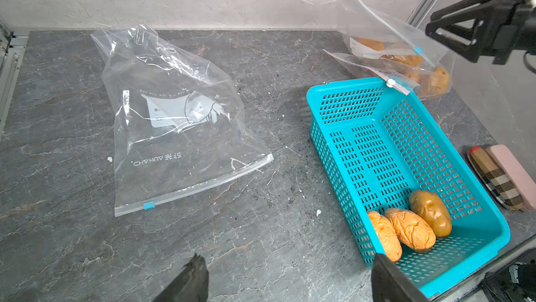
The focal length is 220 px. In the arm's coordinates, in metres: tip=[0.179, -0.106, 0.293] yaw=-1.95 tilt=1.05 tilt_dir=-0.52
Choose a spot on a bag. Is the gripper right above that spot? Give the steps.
Bag: at (186, 146)
Spot straight below the gripper: (247, 286)
Error right in the picture: about -0.135 m
Error up in the picture: about 0.212 m
Picture right, in the arm's axes = (cos(yaw), sin(yaw)) = (cos(-1.95), sin(-1.95)) = (-0.370, -0.929)
Picture up, in the arm's axes = (-sin(yaw), cos(yaw)) = (0.929, -0.370)
Move = error right * picture right + error up * picture up = -0.135 * (-0.370, -0.929) + 0.212 * (0.929, -0.370) = (0.247, 0.047) m
New position = tip + move = (0.179, -0.106) + (0.247, 0.047) = (0.426, -0.059) m
Distance to move = sqrt(0.247^2 + 0.047^2) = 0.251 m
Lined up (within 0.02 m)? 0.251 >= 0.02, so no
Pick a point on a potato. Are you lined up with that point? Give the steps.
Potato: at (427, 204)
Spot straight below the gripper: (247, 286)
Error right in the picture: about 0.320 m
Error up in the picture: about 0.122 m
Picture right, in the arm's axes = (cos(yaw), sin(yaw)) = (cos(-1.95), sin(-1.95)) = (-0.370, -0.929)
Picture up, in the arm's axes = (-sin(yaw), cos(yaw)) = (0.929, -0.370)
Move = error right * picture right + error up * picture up = 0.320 * (-0.370, -0.929) + 0.122 * (0.929, -0.370) = (-0.005, -0.342) m
New position = tip + move = (0.179, -0.106) + (-0.005, -0.342) = (0.174, -0.448) m
Distance to move = sqrt((-0.005)^2 + (-0.342)^2) = 0.342 m
Lined up (within 0.02 m)? 0.342 >= 0.02, so no
